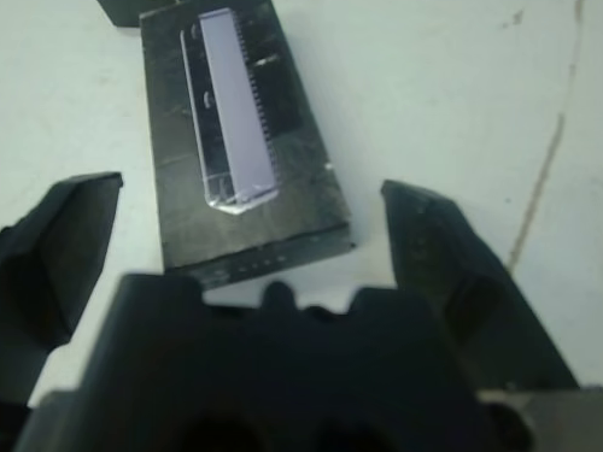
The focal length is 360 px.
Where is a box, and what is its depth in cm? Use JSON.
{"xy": [249, 192], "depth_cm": 10.2}
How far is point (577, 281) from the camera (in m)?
0.094
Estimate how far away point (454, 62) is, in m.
0.131
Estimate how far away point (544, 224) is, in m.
0.102
